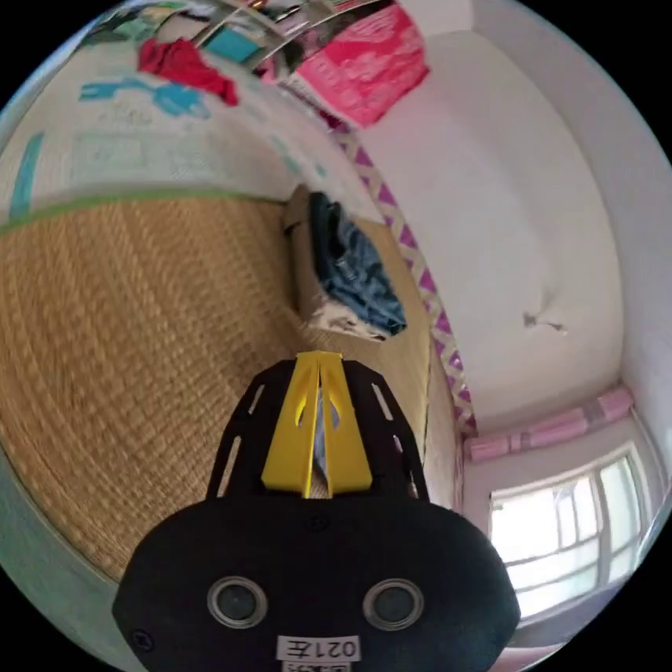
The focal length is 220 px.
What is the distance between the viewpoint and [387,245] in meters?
1.513

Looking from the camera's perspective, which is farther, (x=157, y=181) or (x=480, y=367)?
(x=480, y=367)

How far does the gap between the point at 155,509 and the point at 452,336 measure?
2399mm

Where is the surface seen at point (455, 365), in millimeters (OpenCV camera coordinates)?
(1297, 301, 2200)

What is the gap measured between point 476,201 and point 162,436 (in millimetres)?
2323

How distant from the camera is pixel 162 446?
0.171 m

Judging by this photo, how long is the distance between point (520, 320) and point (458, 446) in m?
1.428

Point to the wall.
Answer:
(509, 226)

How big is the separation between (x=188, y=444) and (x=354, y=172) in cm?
214.2

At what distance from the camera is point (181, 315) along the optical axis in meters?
0.244

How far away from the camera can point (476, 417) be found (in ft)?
7.641

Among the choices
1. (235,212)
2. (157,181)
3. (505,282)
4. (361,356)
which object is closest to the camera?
(157,181)

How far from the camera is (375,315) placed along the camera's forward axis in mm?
637

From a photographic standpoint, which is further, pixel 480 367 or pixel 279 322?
pixel 480 367

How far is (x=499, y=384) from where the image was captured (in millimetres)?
2080

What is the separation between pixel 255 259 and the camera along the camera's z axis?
39.2 cm

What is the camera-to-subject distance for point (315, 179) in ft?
2.668

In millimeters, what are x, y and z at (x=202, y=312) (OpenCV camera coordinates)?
(-183, -34, 271)
